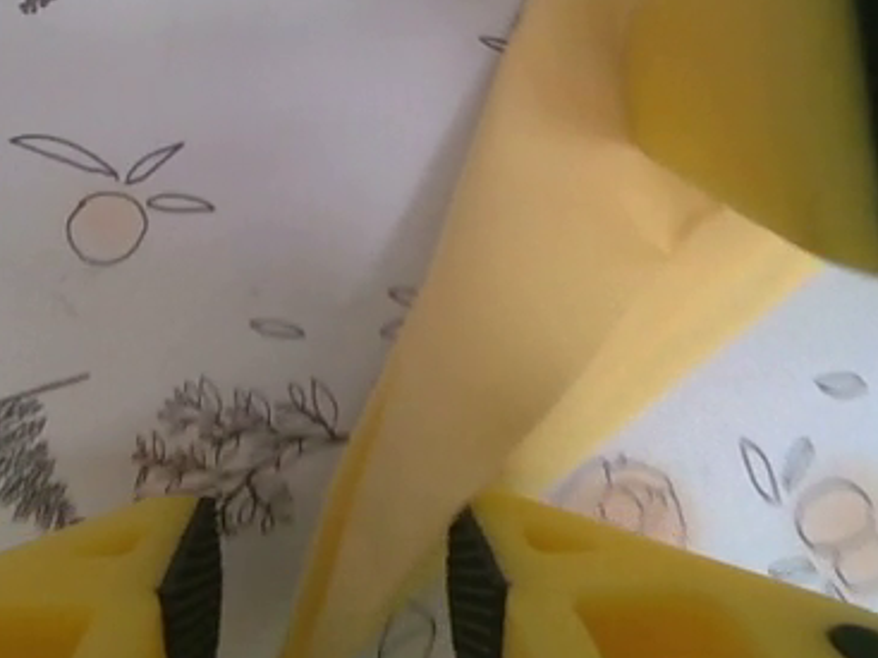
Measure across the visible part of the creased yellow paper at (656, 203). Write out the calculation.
Actual span ≈ 4.1 cm
Edges: (479, 132), (814, 267)
Apparent span = sqrt((814 - 479)^2 + (267 - 132)^2) = 361 px
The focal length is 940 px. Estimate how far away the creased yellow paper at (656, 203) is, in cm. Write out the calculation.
Depth = focal length * actual span / apparent span = 940 * 4.1 / 361 = 10.7 cm
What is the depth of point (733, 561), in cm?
10.4
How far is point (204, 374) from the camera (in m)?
0.101
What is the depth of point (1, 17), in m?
0.101
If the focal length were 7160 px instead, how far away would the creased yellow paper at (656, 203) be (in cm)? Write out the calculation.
Depth = focal length * actual span / apparent span = 7160 * 4.1 / 361 = 81.3 cm
